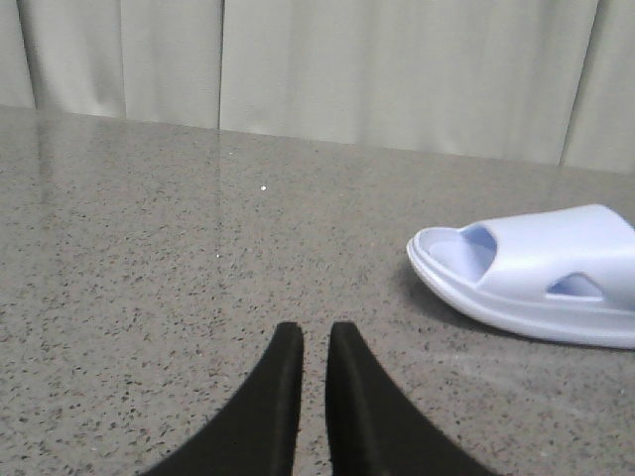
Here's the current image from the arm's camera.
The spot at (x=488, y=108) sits 23.7 inches from the camera.
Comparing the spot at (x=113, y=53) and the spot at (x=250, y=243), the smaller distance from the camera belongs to the spot at (x=250, y=243).
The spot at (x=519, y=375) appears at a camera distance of 9.8 inches.
